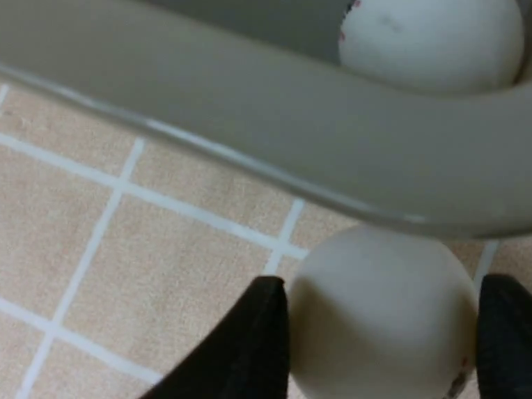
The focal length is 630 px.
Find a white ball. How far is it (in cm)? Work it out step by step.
Position in the image: (432, 27)
Endpoints: (353, 1), (523, 40)
Span in pixels = sqrt((523 - 353)^2 + (40 - 1)^2) = 174 px
True span: about 3.5 cm
Distance = focal length * true span / span in pixels = 630 * 3.5 / 174 = 12.7 cm
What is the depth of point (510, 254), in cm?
14.4
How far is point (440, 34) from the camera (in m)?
0.116
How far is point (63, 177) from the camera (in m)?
0.172
